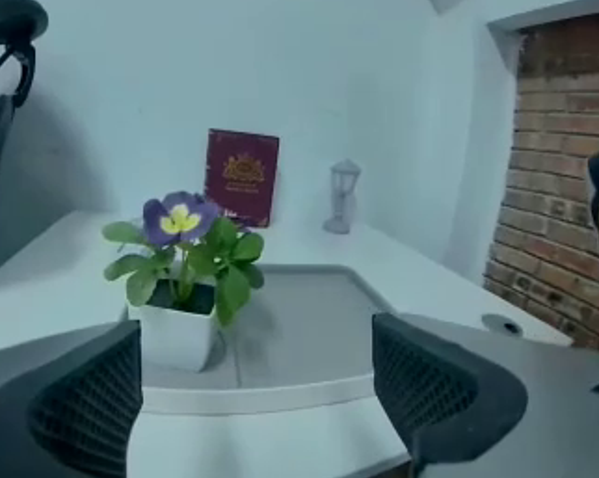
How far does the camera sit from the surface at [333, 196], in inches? 28.6
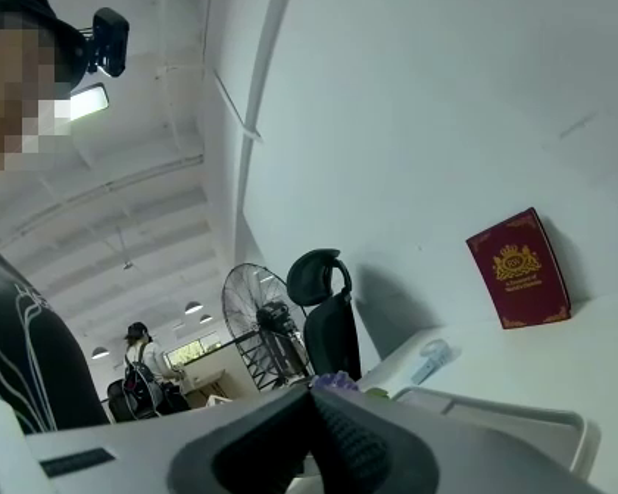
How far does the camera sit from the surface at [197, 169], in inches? 120.8
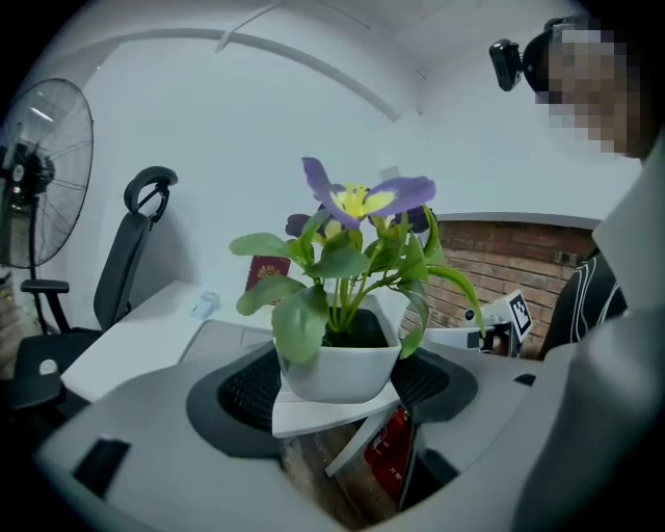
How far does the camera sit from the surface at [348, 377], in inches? 2.5
